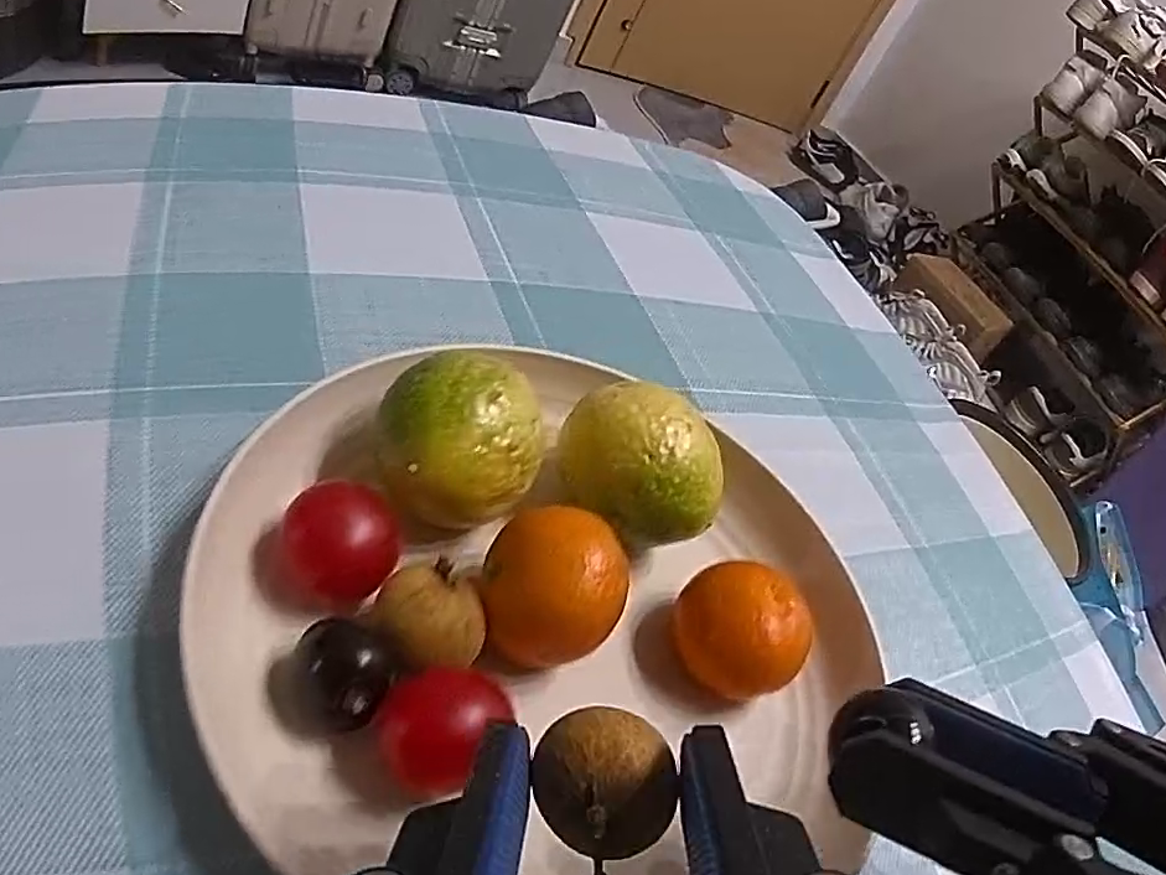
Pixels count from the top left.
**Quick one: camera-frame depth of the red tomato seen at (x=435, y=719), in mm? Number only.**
181

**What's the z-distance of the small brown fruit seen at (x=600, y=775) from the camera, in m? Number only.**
0.12

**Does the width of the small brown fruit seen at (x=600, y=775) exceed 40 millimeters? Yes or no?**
no

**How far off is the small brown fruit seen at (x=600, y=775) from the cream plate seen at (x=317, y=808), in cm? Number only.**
10

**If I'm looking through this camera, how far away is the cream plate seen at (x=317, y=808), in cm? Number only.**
18

